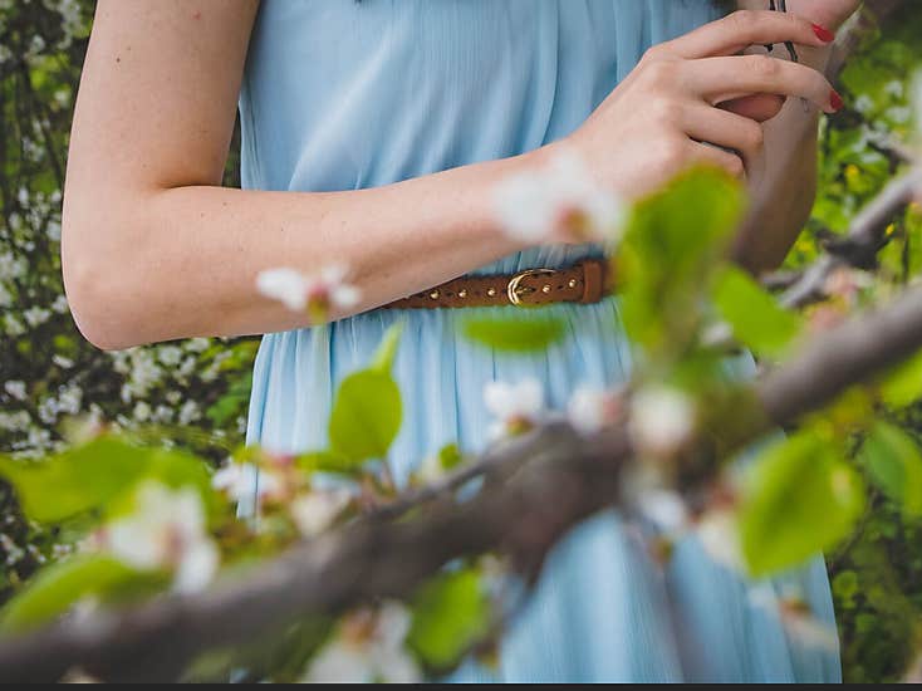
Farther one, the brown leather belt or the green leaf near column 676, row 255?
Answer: The brown leather belt.
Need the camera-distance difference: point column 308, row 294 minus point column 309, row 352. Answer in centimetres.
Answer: Roughly -30.7 centimeters.
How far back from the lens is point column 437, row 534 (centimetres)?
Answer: Roughly 37.0 centimeters.
